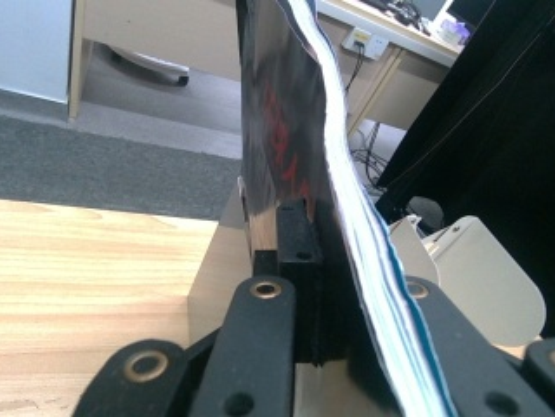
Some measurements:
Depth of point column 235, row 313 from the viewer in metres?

0.07m

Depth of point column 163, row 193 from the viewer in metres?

1.39m

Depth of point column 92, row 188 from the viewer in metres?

1.27m

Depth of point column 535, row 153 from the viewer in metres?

1.37m

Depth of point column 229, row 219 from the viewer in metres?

0.31m

